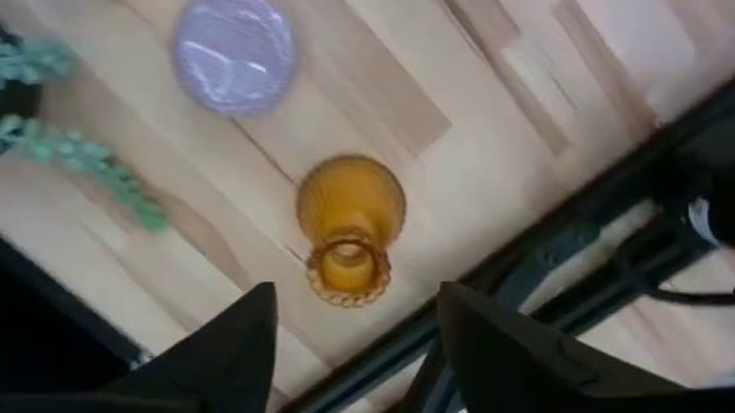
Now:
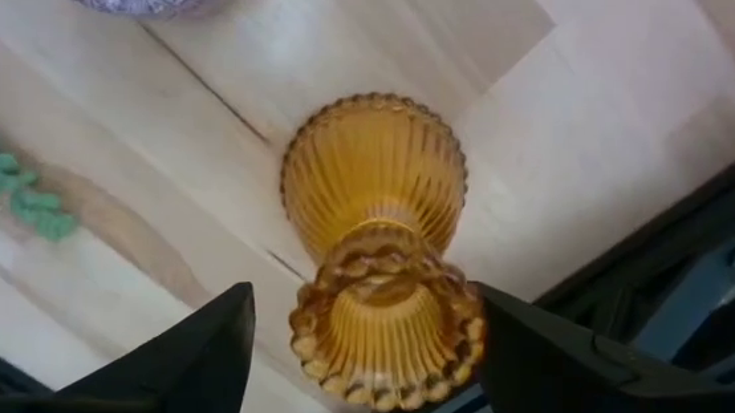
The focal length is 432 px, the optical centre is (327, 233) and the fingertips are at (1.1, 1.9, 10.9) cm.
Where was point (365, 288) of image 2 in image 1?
[339, 256]
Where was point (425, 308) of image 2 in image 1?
[368, 270]
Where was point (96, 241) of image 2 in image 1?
[177, 235]
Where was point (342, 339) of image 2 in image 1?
[328, 278]
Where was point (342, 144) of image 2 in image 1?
[333, 183]
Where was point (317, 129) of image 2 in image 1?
[320, 174]
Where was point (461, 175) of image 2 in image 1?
[400, 204]
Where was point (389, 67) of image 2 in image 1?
[362, 141]
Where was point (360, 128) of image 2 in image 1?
[344, 175]
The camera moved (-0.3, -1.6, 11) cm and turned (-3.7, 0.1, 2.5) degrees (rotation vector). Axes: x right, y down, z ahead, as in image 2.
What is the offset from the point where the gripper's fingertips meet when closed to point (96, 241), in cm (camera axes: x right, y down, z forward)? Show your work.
In image 1: (177, 235)
Lens distortion: small
With the camera's turn undone = (177, 235) rotated by (3.7, -0.1, -2.5) degrees = (176, 214)
Disparity in x = 176 - 96 = 80 px
Pixels from centre = 176 - 327 = -151 px
Depth = (focal length * move right - pixels from centre * move ahead) / disparity = (432 * (-0.3) - (-151) * 11) / 80 = (-129.6 - (-1661)) / 80 = 1531.4 / 80 = 19.1 cm
Right of the camera = (x - centre x) * depth / focal length = (96 - 327) * 19.1 / 432 = -10.2 cm
Down from the camera = (y - centre y) * depth / focal length = (241 - 233) * 19.1 / 432 = 0.4 cm
From the fingertips = (right, down, depth) - fingertips = (-10.2, 0.4, 19.1) - (1.1, 1.9, 10.9) = (-11.3, -1.5, 8.2) cm
Would closing now pinch that exact spot? no
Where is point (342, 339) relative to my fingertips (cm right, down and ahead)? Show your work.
In image 1: (328, 278)
Lens distortion: small
With the camera's turn undone = (328, 278) rotated by (3.7, -0.1, -2.5) degrees = (329, 250)
Disparity in y = 250 - 339 = -89 px
Pixels from centre = 250 - 233 = 17 px
Depth = (focal length * move down - pixels from centre * move ahead) / disparity = (432 * (-1.6) - 17 * 11) / (-89) = (-691.2 - 187) / (-89) = -878.2 / (-89) = 9.9 cm
Right of the camera = (x - centre x) * depth / focal length = (342 - 327) * 9.9 / 432 = 0.3 cm
Down from the camera = (y - centre y) * depth / focal length = (339 - 233) * 9.9 / 432 = 2.4 cm
From the fingertips = (right, down, depth) - fingertips = (0.3, 2.4, 9.9) - (1.1, 1.9, 10.9) = (-0.8, 0.5, -1.0) cm
Would closing now pinch that exact spot? yes
